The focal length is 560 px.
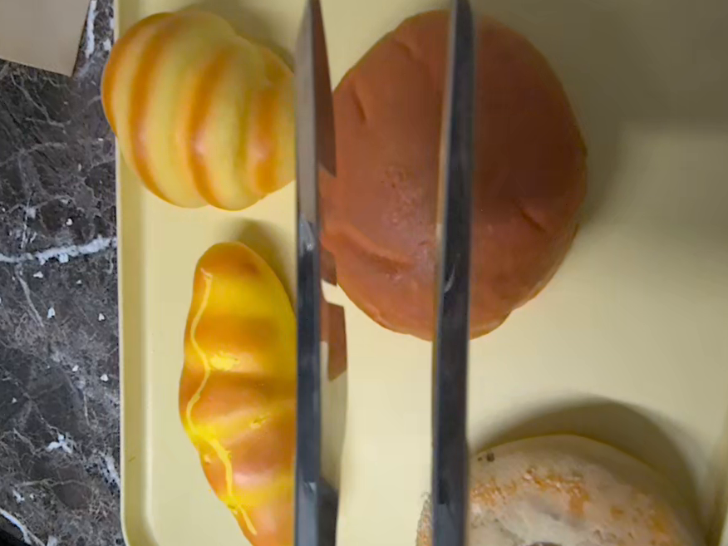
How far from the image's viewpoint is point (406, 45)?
170 mm

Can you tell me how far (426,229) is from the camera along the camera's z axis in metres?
0.161

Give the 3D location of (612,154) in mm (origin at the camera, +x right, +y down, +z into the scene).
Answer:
(80, -34, 184)

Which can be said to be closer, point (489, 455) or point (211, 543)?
point (489, 455)

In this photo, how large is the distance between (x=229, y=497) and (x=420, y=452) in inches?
3.23

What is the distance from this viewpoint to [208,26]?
0.221 meters

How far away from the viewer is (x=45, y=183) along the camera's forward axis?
335mm

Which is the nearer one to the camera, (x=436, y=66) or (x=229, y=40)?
(x=436, y=66)

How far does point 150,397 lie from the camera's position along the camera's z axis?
29.3 cm

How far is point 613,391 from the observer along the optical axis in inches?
7.35

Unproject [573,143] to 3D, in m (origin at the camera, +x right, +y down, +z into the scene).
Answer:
(0.060, -0.034, 0.164)

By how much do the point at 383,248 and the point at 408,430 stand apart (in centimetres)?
8.9

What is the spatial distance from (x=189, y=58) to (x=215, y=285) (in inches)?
3.12

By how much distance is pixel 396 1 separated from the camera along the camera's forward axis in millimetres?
216

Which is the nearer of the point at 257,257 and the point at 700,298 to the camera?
the point at 700,298

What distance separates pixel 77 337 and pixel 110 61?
6.88 inches

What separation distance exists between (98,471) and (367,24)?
0.286 m

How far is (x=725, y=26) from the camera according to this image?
169 millimetres

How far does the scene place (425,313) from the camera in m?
0.173

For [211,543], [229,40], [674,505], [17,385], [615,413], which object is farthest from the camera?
[17,385]

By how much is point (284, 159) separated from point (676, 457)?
17.2 cm

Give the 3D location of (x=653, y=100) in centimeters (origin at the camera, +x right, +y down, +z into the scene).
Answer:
(9.0, -4.9, 17.8)

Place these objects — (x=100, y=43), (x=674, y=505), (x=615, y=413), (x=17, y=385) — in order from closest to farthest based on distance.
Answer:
1. (x=674, y=505)
2. (x=615, y=413)
3. (x=100, y=43)
4. (x=17, y=385)
